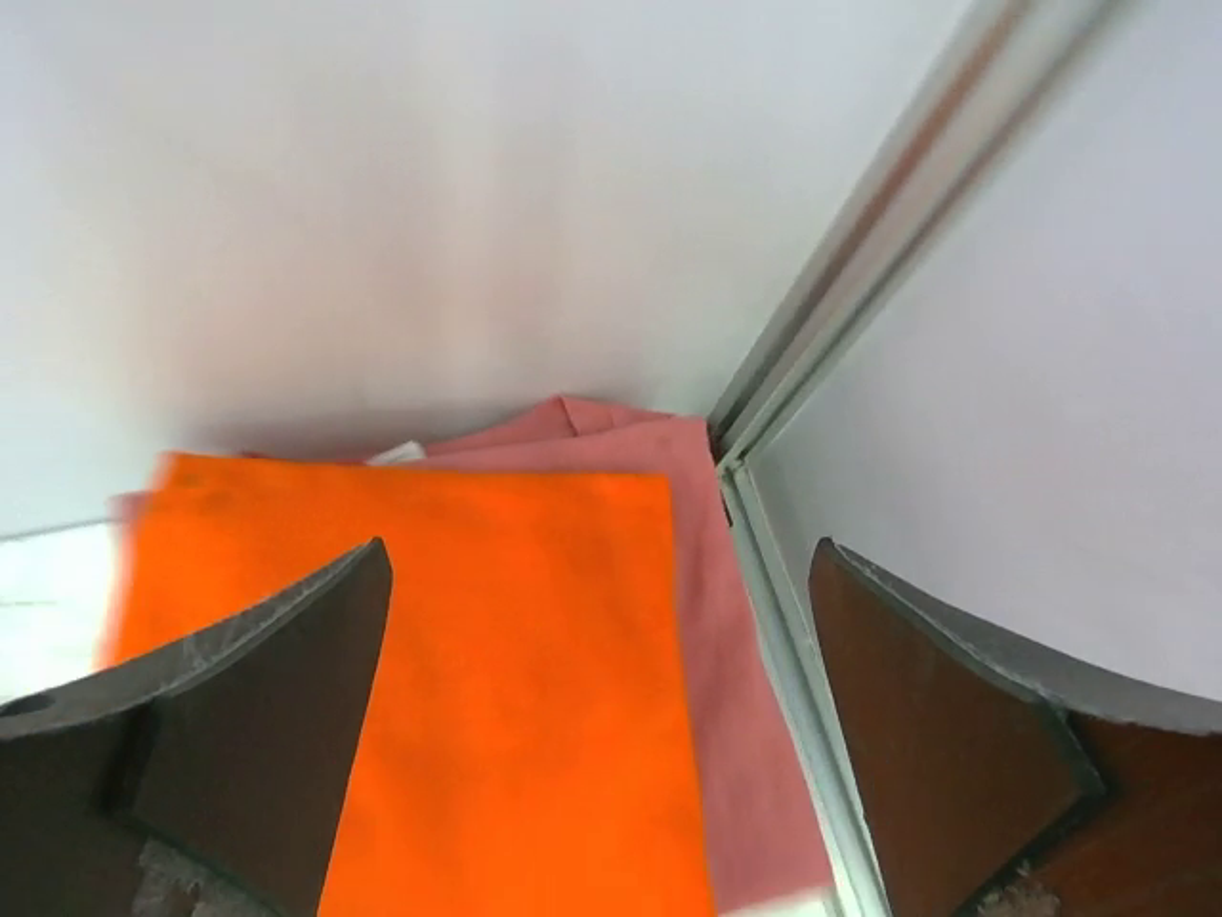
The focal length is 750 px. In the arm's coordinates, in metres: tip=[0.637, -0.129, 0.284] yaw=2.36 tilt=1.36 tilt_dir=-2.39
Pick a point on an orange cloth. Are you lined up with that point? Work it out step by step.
Orange cloth: at (524, 784)
Spot straight below the gripper: (531, 711)
Error right in the picture ≈ -0.002 m
Error up in the picture ≈ -0.027 m
Picture right, in the arm's axes = (cos(yaw), sin(yaw)) = (cos(2.36), sin(2.36)) = (-0.710, 0.704)
Picture up, in the arm's axes = (-sin(yaw), cos(yaw)) = (-0.704, -0.710)
Move = error right × picture right + error up × picture up = -0.002 × (-0.710, 0.704) + (-0.027) × (-0.704, -0.710) = (0.020, 0.018) m
New position = tip + move = (0.637, -0.129) + (0.020, 0.018) = (0.657, -0.111) m
Distance to move = √(0.020² + 0.018²) = 0.027 m
Lined up (within 0.02 m)? 0.027 ≥ 0.02, so no
